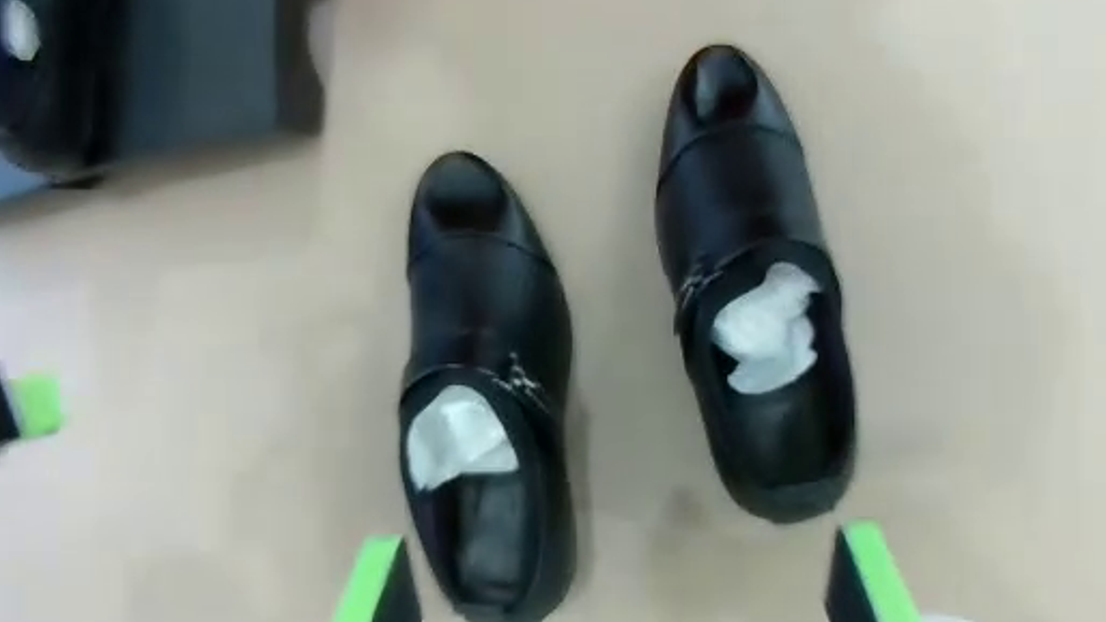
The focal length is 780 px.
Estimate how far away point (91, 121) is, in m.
0.448
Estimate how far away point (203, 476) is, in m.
0.474
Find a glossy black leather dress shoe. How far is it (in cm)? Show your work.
Pixel: (732, 203)
Endpoints: (676, 303), (831, 264)
Span in pixels = sqrt((831 - 676)**2 + (303 - 264)**2) = 160 px
True span ~ 7.8 cm
Distance from the camera = focal length * true span / span in pixels = 780 * 7.8 / 160 = 38.0 cm
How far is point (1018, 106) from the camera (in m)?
0.439
